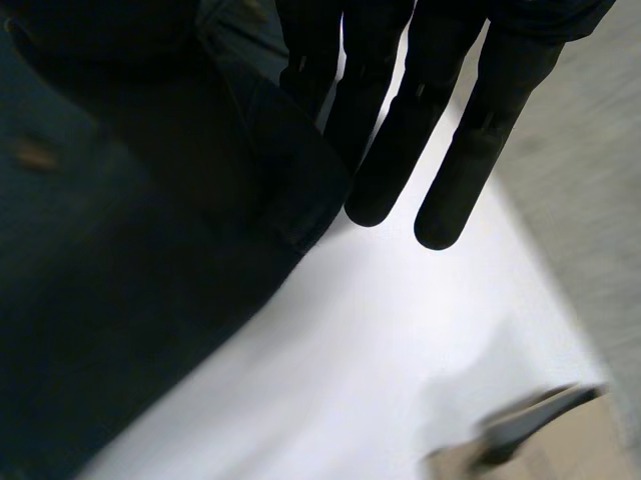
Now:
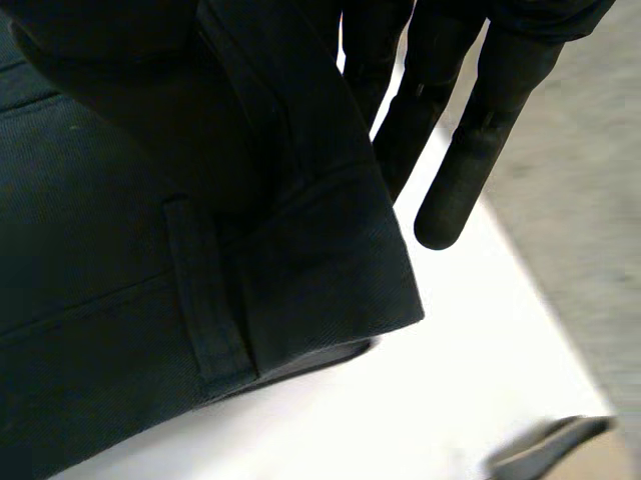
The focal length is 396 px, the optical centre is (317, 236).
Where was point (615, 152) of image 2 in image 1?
[627, 130]
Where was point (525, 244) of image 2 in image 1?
[533, 221]
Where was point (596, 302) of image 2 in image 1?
[600, 278]
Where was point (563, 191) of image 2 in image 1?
[573, 169]
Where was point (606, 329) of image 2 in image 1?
[609, 304]
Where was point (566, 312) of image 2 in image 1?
[570, 287]
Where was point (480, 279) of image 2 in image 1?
[484, 254]
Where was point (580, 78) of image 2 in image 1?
[596, 54]
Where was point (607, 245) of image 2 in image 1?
[614, 223]
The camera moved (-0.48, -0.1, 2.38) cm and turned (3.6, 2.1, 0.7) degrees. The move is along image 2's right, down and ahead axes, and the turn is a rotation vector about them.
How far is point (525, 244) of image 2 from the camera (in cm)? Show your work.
Same point in image 1: (533, 221)
Lens distortion: small
Corrected for the turn = (533, 221) rotated by (-3.6, -2.1, -0.7) degrees = (514, 243)
Disparity in x = 514 - 525 = -11 px
Pixels from centre = 514 - 317 = 197 px
Depth = (focal length * move right - pixels from centre * move ahead) / disparity = (396 * (-0.48) - 197 * 2.38) / (-11) = (-190.08 - 468.86) / (-11) = -658.94 / (-11) = 59.9 cm
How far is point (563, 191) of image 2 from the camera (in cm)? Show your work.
Same point in image 1: (573, 169)
Lens distortion: small
Corrected for the turn = (573, 169) rotated by (-3.6, -2.1, -0.7) degrees = (550, 193)
Disparity in x = 550 - 563 = -13 px
Pixels from centre = 550 - 317 = 233 px
Depth = (focal length * move right - pixels from centre * move ahead) / disparity = (396 * (-0.48) - 233 * 2.38) / (-13) = (-190.08 - 554.54) / (-13) = -744.62 / (-13) = 57.3 cm
